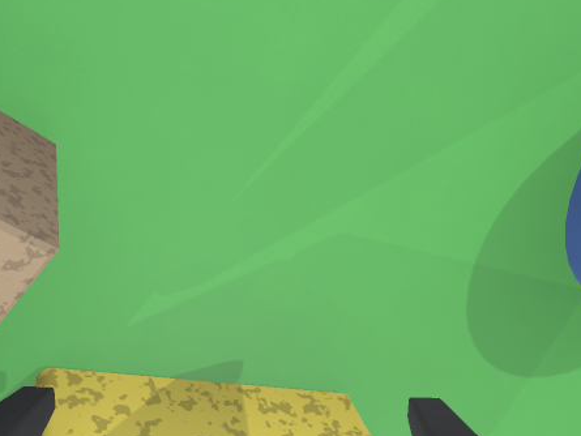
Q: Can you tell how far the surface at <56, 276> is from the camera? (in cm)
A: approx. 12.6 centimetres
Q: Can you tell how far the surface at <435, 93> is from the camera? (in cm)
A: approx. 13.7 centimetres
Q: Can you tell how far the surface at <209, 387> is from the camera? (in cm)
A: approx. 15.1 centimetres
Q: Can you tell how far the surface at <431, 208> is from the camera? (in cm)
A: approx. 15.3 centimetres
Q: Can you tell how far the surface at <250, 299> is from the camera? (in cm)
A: approx. 14.7 centimetres
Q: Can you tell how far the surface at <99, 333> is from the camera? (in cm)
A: approx. 13.7 centimetres
